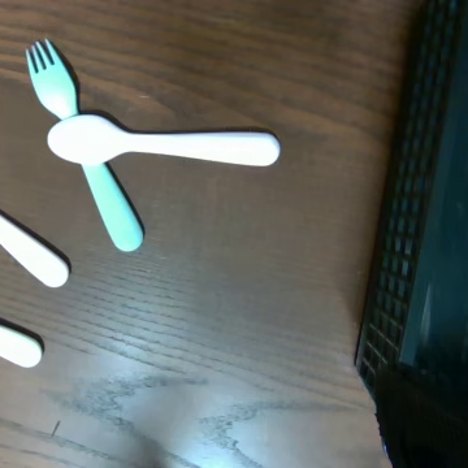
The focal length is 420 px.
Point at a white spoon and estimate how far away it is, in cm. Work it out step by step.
Pixel: (87, 141)
Opposite edges: (48, 139), (277, 141)
Size in pixels = √((277 - 48)² + (141 - 139)²) = 229 px
Physical size ≈ 15.8 cm
Distance = focal length × physical size / size in pixels = 420 × 15.8 / 229 = 29.0 cm
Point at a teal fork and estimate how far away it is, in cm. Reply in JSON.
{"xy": [53, 83], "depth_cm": 28.9}
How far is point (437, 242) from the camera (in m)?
0.284
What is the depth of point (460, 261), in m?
0.284
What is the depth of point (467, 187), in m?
0.280
